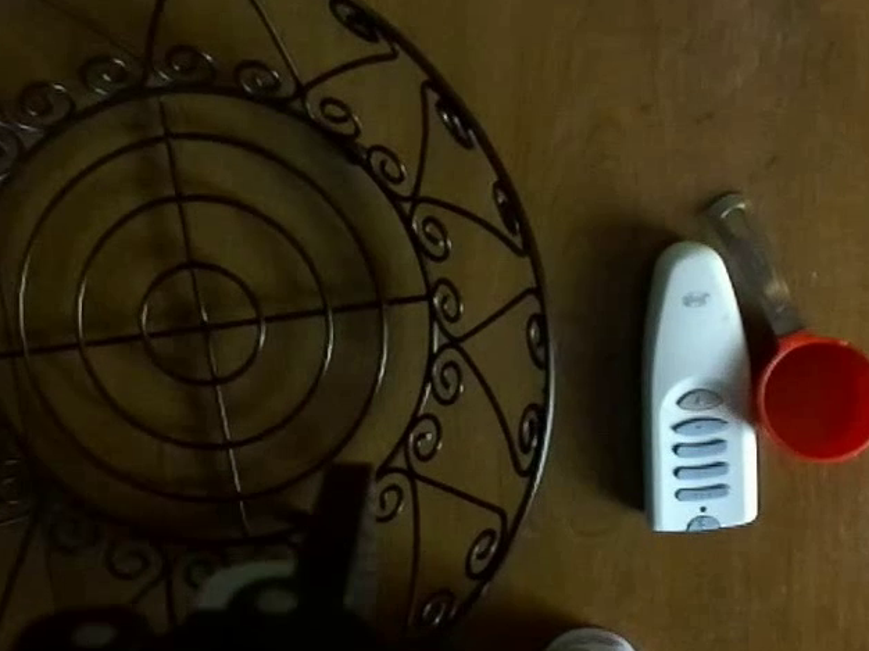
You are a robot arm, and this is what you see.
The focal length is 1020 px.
The z-distance from the camera to the white remote is 452 mm.
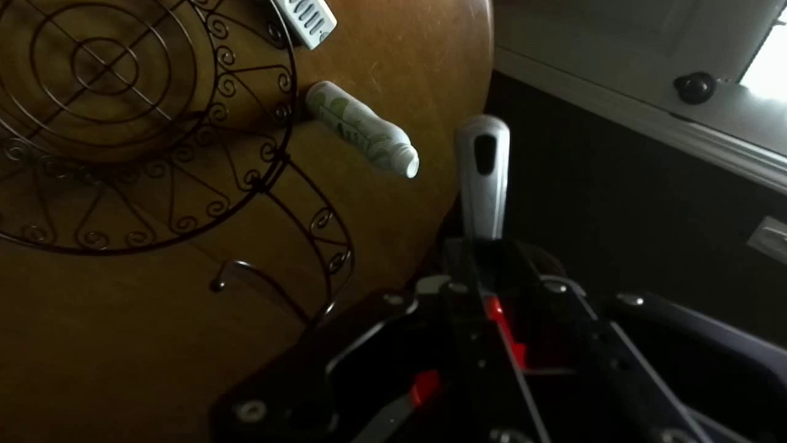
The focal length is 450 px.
The z-distance from the camera to the white remote located at (x=315, y=26) is 529 mm.
